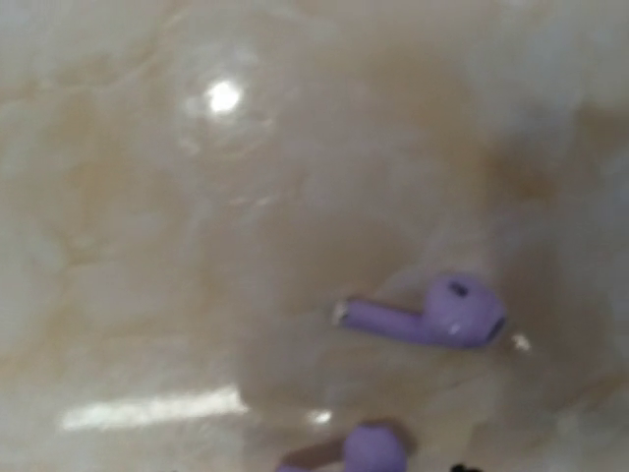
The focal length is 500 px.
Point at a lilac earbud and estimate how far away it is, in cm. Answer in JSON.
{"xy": [464, 314], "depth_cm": 9.6}
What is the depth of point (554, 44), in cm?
9.5
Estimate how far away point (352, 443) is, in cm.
11.0
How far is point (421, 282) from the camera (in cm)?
10.7
